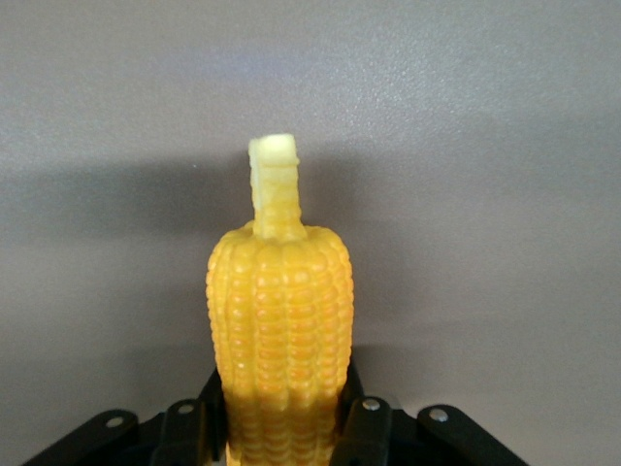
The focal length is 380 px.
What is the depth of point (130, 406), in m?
0.17
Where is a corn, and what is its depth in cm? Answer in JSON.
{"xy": [278, 272], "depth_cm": 11.2}
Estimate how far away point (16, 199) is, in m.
0.14
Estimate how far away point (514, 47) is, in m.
0.13
